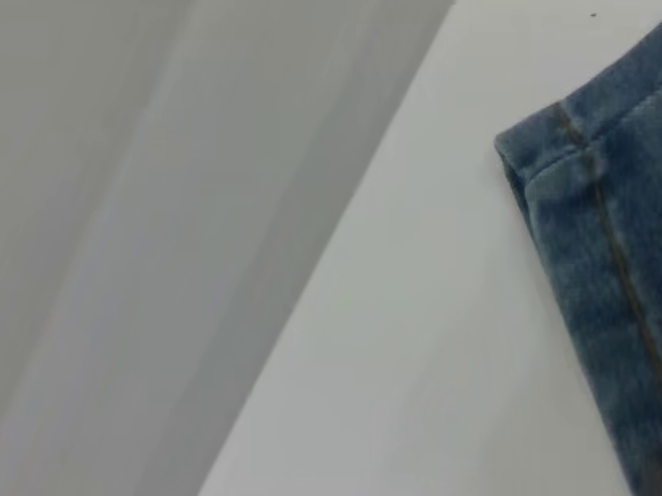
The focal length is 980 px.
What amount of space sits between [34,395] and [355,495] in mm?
129

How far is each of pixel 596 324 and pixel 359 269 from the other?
0.074m

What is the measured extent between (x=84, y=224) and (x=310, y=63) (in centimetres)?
9.2

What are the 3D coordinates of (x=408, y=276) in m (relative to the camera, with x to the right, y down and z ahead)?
(0.022, 0.008, 0.283)

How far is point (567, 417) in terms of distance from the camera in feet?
0.804

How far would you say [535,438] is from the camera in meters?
0.248

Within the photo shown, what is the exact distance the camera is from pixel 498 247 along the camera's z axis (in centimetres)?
27.1

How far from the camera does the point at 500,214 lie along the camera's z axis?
0.898 feet

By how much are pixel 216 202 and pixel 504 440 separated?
0.134 meters

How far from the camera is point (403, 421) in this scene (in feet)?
0.891

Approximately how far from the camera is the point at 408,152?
0.968 feet

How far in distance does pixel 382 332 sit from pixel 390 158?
5.4cm

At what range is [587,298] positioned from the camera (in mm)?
257

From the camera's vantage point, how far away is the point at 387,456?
0.271 metres

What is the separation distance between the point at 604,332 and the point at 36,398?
19.6cm

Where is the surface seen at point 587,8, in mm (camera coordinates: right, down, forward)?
(71, -66, 275)

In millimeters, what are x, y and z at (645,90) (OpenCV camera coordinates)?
(84, -42, 264)

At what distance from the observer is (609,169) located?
0.264 meters
